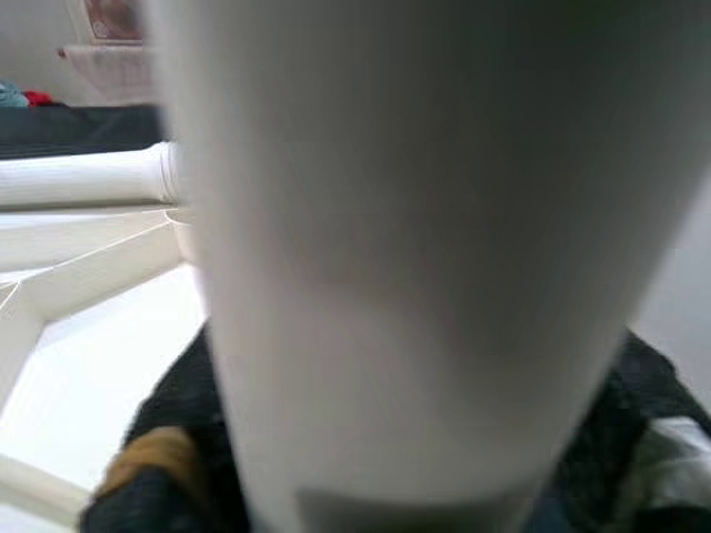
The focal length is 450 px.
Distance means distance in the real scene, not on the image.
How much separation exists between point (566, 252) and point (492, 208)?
0.033ft

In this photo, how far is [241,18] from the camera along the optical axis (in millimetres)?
41

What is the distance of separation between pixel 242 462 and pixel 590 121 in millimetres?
60

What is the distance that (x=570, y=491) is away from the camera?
7.0cm

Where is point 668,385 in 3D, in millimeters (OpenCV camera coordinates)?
(47, 18, 67)

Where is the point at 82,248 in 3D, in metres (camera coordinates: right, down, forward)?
(-0.200, -0.011, 0.326)

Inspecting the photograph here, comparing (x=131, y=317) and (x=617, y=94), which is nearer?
(x=617, y=94)

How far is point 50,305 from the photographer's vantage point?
0.28 m

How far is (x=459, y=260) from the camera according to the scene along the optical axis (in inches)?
1.84

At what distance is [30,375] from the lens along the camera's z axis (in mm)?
246

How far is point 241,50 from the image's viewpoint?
0.04 meters

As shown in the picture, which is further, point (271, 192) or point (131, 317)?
point (131, 317)

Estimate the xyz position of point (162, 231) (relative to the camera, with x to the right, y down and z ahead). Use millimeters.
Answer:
(-139, -22, 322)

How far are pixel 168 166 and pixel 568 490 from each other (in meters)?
0.35

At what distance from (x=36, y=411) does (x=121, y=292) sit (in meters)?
0.10

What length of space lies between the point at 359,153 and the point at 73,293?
0.31 m

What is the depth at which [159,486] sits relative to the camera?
0.06 m

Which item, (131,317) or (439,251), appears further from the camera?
(131,317)

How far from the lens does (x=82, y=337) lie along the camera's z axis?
27.2 centimetres

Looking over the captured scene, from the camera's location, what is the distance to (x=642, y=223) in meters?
0.05
